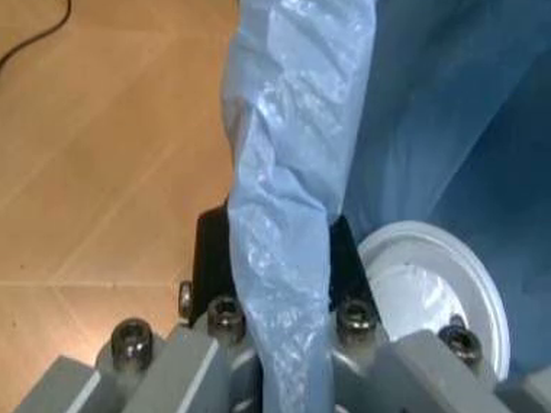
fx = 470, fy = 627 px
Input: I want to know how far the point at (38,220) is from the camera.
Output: 75.8 centimetres
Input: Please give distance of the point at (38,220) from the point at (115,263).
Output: 14.3 centimetres
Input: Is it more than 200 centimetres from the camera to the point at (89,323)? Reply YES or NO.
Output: NO
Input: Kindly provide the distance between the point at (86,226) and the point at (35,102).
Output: 21.2 centimetres
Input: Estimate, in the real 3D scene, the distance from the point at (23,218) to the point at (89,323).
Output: 18.1 centimetres
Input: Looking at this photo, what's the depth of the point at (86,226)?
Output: 77.4 centimetres
